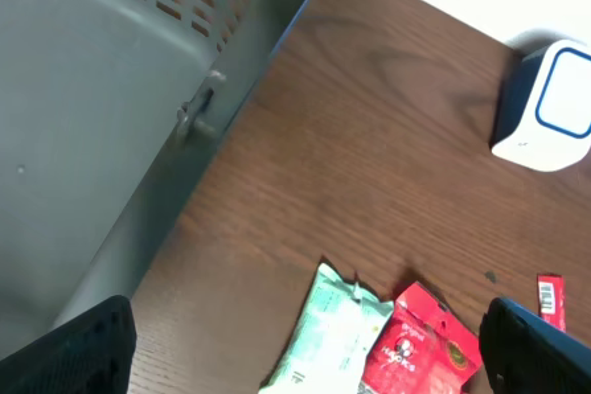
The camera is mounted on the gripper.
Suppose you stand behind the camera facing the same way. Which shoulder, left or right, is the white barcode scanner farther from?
Left

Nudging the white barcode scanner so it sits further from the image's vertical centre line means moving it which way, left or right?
Right

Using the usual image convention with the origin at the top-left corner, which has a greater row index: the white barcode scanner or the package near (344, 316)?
The package

